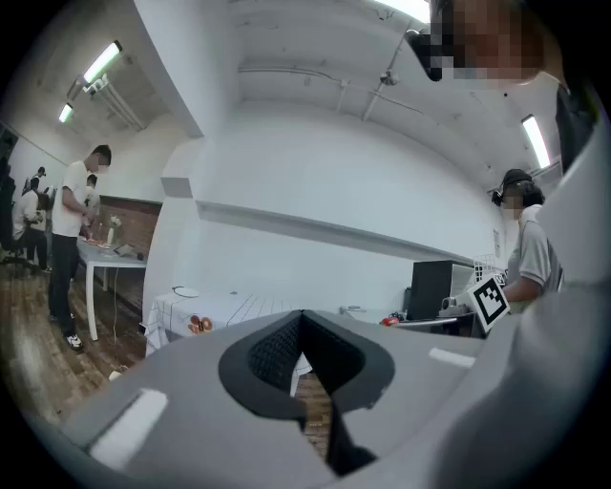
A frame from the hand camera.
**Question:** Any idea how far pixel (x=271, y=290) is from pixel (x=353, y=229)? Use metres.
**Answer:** 0.95

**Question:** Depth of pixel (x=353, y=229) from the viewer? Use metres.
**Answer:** 1.30

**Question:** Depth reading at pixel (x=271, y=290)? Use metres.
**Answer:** 1.27

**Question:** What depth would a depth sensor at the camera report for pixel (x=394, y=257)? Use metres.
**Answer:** 1.41

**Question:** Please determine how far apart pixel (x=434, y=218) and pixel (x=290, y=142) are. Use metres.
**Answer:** 1.89

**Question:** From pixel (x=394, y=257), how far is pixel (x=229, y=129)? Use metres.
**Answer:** 2.41

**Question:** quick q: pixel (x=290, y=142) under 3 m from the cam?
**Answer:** Yes.

